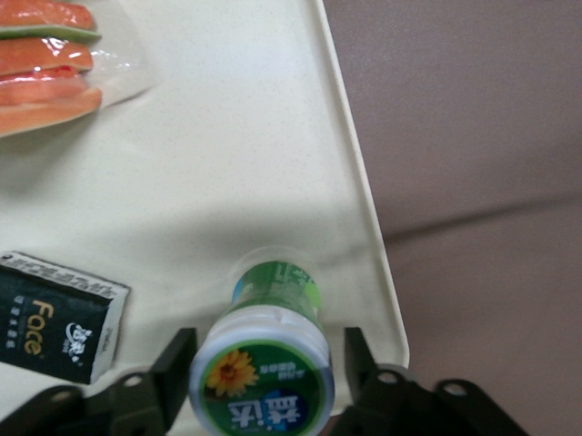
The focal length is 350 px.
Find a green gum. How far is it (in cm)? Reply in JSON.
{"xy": [268, 363], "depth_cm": 12.3}
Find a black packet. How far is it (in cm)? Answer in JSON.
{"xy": [55, 326], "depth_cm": 18.2}
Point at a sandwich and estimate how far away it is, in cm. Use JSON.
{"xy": [49, 64], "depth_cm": 15.7}
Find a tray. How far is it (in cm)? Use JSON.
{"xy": [227, 163], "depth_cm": 19.3}
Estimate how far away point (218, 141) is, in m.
0.191
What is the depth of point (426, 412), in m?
0.095
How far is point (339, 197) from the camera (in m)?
0.195
